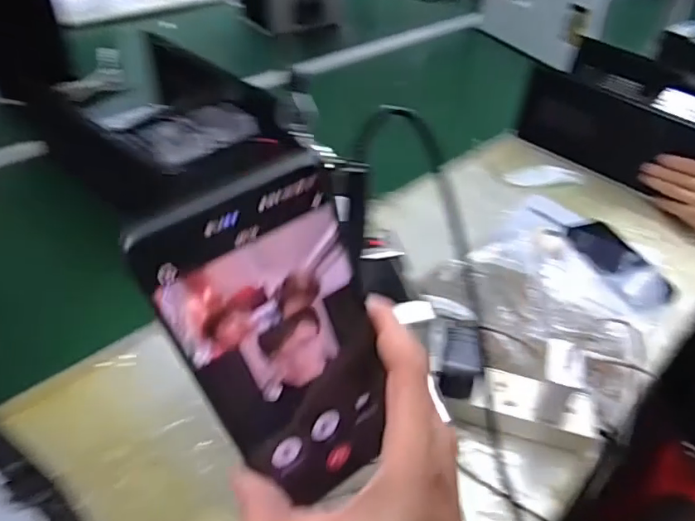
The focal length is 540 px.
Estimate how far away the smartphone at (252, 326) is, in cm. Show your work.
Edge pixels: (212, 189), (343, 483)
True span across the view ≈ 13.6 cm
Span in pixels = √((343 - 212)² + (483 - 189)²) = 322 px
Depth = focal length × true span / span in pixels = 540 × 13.6 / 322 = 22.8 cm
